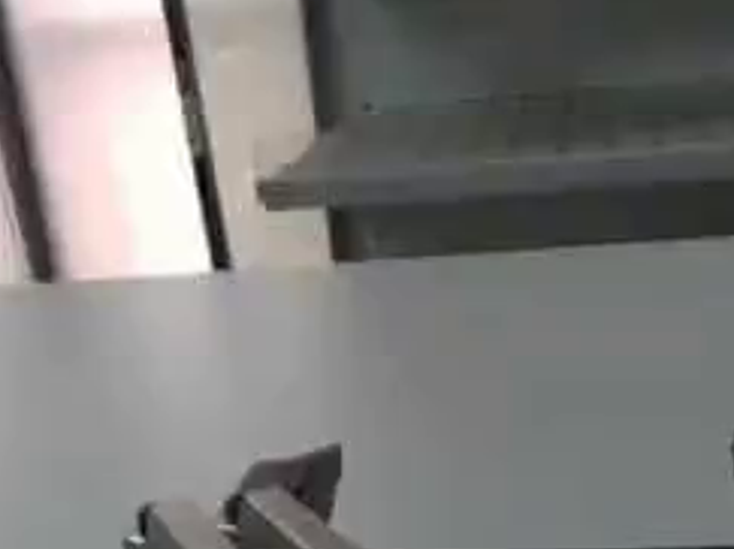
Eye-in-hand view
[request] In three-dimensional space, how far apart are point (x=536, y=218) and point (x=569, y=393), in cm? Digits only.
[reply] 108.6
[request] How far away does point (x=569, y=393) sit from the point where this was shot, in cm? Digits only.
[reply] 41.8
[request] If I'm looking through this camera, how far away is point (x=155, y=309), in cm? Digits only.
[reply] 61.9
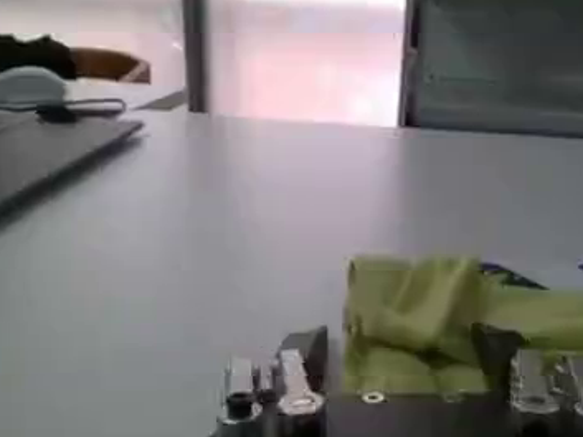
[request] In three-dimensional space, how far apart are point (x=274, y=50) and point (x=114, y=225), in cm? Digits only.
[reply] 152.4
[request] How far away does point (x=486, y=98) sit from the point where this was shot, in cm? Digits only.
[reply] 122.8
[request] If I'm looking through this camera, how far away is point (x=349, y=30), in cm? Digits only.
[reply] 168.5
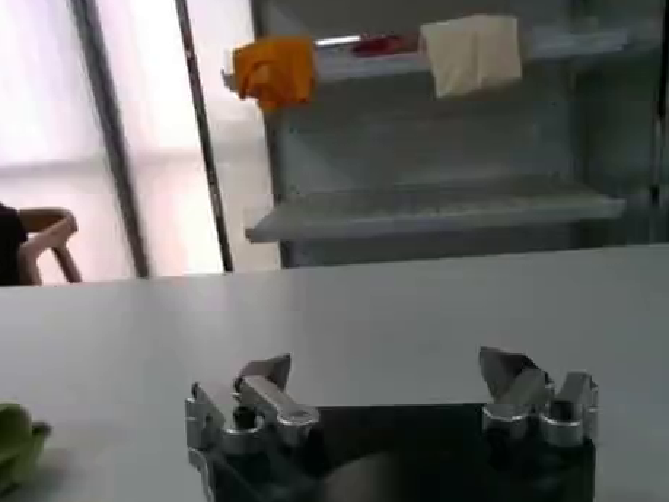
[request] In three-dimensional space, how far apart are point (x=53, y=400) and point (x=210, y=289), in cm? Digits only.
[reply] 23.9
[request] How far away does point (x=210, y=289) sit from the point where this was shot, in cm? Digits only.
[reply] 61.1
[request] If I'm looking through this camera, how far away is point (x=553, y=83), in cm? Digits only.
[reply] 132.8
